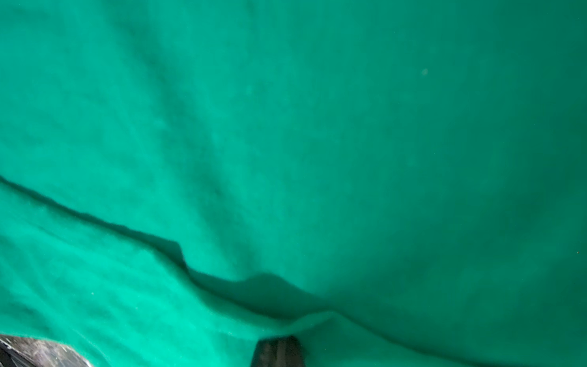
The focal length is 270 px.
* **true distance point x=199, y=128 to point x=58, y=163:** 7.1 cm
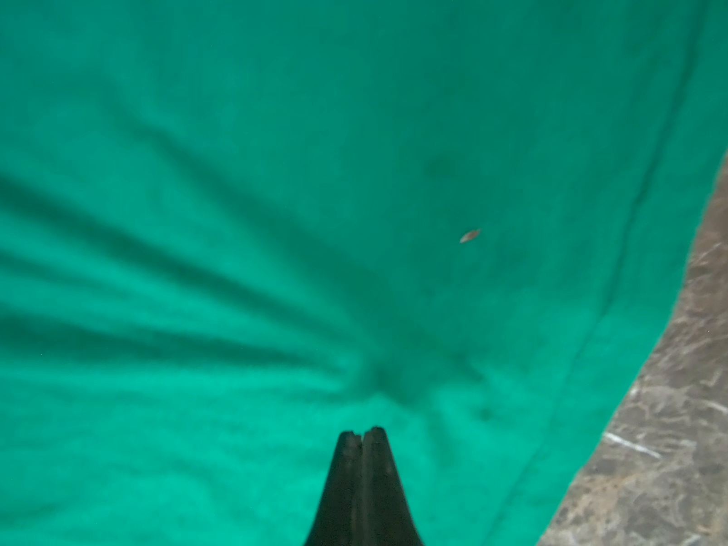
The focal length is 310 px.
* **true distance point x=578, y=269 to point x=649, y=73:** 5.2 cm
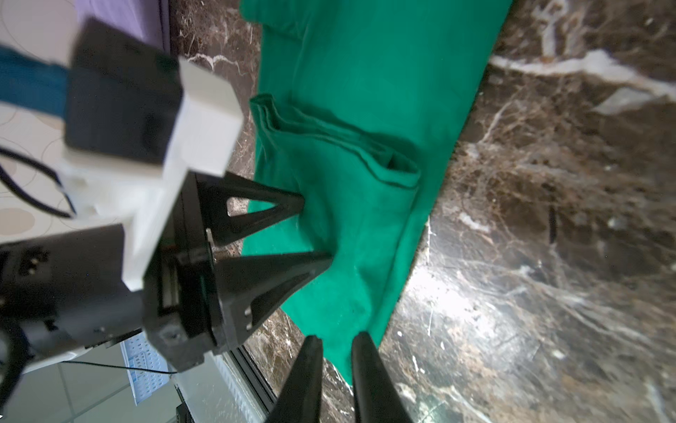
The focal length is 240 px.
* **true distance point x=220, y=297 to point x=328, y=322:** 11.7 cm
